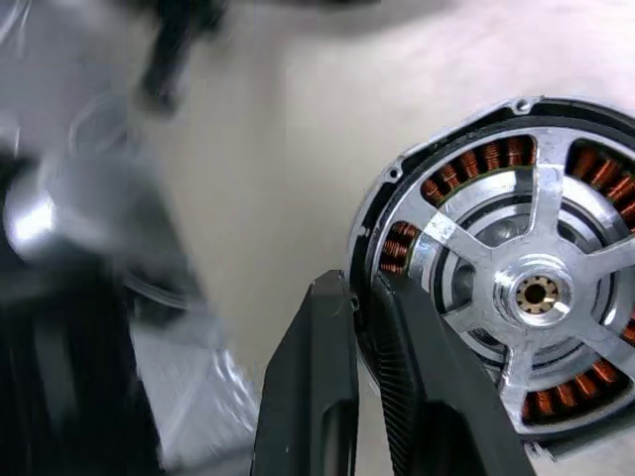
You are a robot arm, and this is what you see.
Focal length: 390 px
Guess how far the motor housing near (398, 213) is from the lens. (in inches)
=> I'd say 3.6 in.
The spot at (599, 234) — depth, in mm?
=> About 88 mm from the camera.
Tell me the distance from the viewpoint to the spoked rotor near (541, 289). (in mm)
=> About 87 mm from the camera.
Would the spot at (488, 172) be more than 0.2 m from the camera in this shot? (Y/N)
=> N.
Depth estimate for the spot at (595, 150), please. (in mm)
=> It's roughly 83 mm from the lens.
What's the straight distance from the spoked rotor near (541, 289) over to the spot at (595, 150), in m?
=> ~0.032 m
